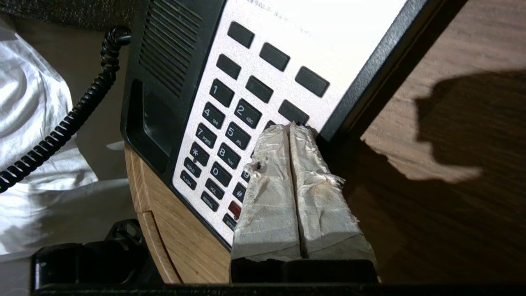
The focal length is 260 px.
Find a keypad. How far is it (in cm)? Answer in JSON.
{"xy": [230, 135], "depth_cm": 15.7}
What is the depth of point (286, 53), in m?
0.13
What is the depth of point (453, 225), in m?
0.13
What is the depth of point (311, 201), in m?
0.09
